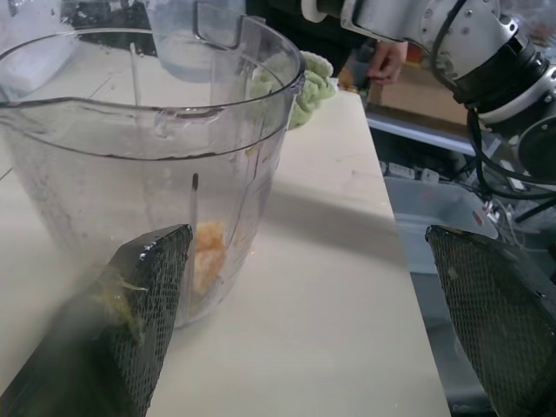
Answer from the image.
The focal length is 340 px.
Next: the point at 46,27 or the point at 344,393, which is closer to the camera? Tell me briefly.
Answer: The point at 46,27, by the look of it.
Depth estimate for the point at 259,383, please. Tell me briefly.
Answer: 21.8 cm from the camera.
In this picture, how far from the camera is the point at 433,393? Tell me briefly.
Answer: Around 23.6 cm.
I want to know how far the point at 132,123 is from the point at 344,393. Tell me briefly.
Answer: Around 21.1 cm.
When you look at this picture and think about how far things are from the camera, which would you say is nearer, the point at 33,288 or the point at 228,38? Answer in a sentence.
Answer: The point at 228,38 is closer.
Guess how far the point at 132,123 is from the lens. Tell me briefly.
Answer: Approximately 9.8 cm.
